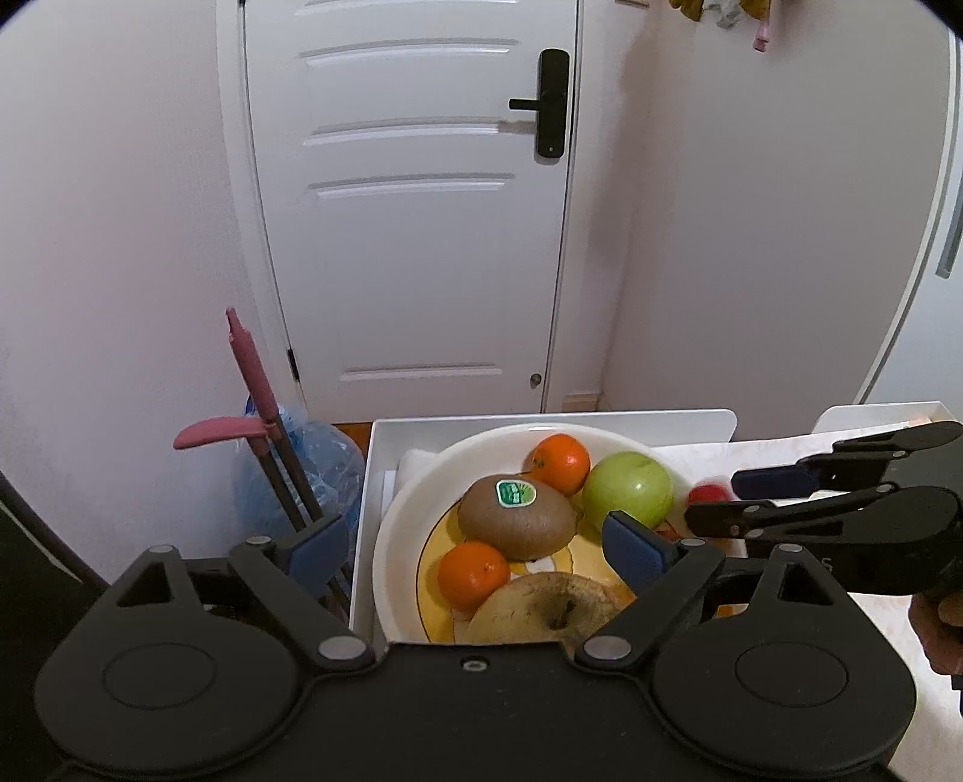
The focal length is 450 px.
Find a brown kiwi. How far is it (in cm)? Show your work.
Pixel: (516, 514)
Edge pixels: (466, 491), (568, 541)
Size in the image = sqrt((568 - 466)^2 + (541 - 491)^2) = 114 px
True size ≈ 6.2 cm
Distance = focal length * true size / size in the image = 450 * 6.2 / 114 = 24.5 cm
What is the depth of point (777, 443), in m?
0.323
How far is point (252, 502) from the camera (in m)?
0.760
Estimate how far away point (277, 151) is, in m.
0.847
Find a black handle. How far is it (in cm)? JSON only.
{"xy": [549, 109], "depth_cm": 82.9}
